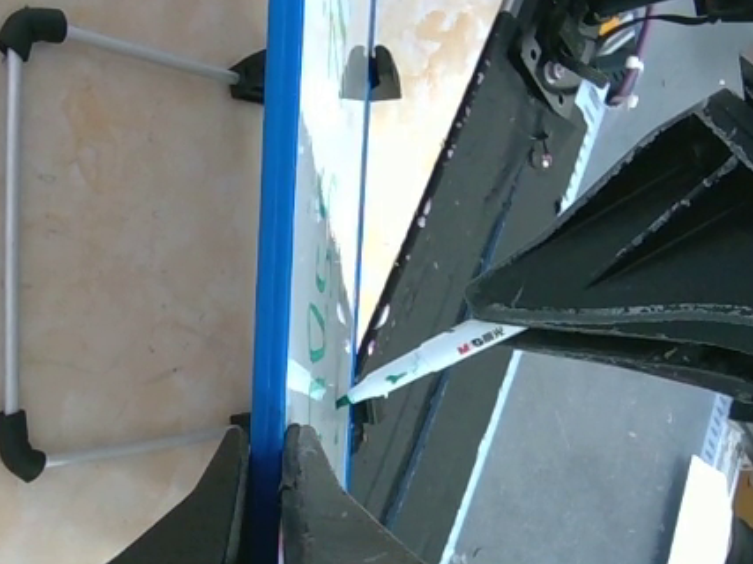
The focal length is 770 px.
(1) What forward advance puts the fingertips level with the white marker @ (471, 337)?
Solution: 7.2 centimetres forward.
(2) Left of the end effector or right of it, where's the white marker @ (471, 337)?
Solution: Pretty sure it's right.
